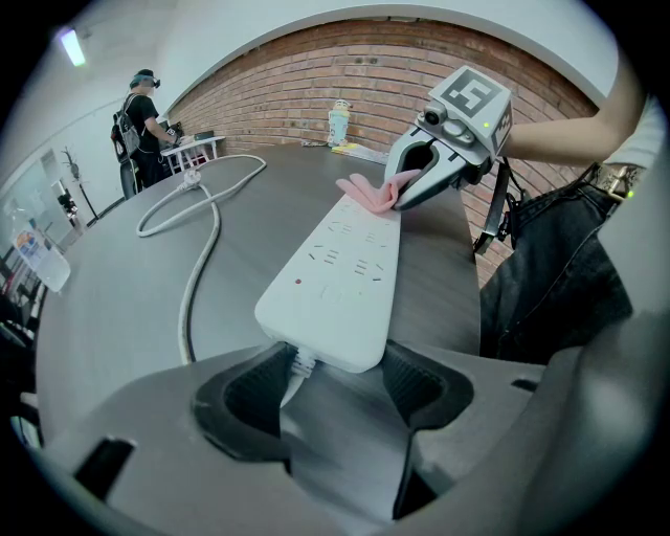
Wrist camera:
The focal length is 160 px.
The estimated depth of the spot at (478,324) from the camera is 0.133 m.
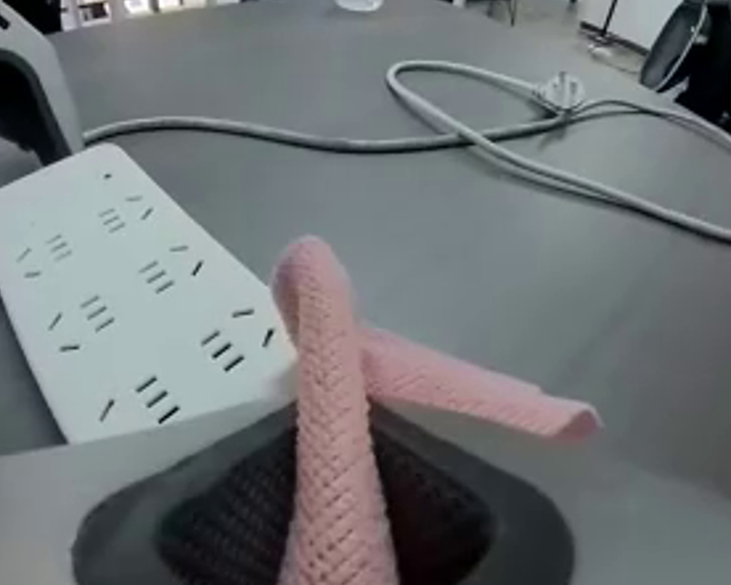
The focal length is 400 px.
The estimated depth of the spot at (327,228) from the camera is 0.215 m.
